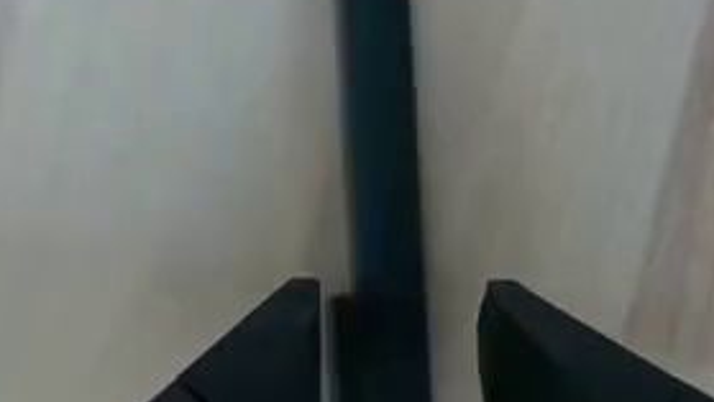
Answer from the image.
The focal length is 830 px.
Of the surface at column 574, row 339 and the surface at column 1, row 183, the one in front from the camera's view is the surface at column 574, row 339.
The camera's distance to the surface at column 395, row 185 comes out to 11.2 centimeters.
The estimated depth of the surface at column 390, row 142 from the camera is 11.2 centimeters.
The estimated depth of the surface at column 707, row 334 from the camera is 12.1 centimeters.
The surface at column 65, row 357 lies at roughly 11.3 centimeters from the camera.
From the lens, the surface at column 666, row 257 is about 12.0 centimeters away.
